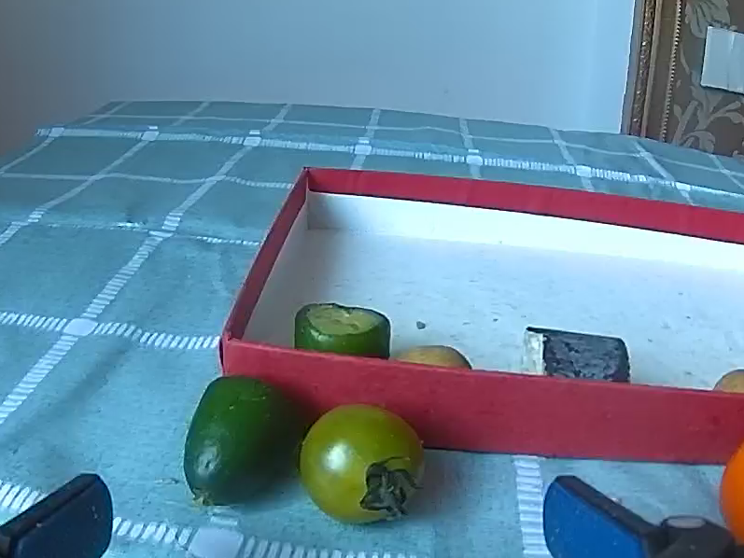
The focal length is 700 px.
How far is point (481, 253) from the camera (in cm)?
35.5
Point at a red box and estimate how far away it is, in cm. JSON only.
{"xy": [460, 411], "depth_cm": 20.9}
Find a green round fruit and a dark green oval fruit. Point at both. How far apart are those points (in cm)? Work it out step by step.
Green round fruit: pixel (361, 456), depth ≈ 17.8 cm
Dark green oval fruit: pixel (243, 439), depth ≈ 18.8 cm
Difference across the image ≈ 3.2 cm
Depth difference = 18.8 − 17.8 = 1.0 cm
Distance = √(difference across the image² + depth difference²) = √(3.2² + 1.0²) = 3.4 cm
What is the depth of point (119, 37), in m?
0.809
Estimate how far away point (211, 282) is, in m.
0.322
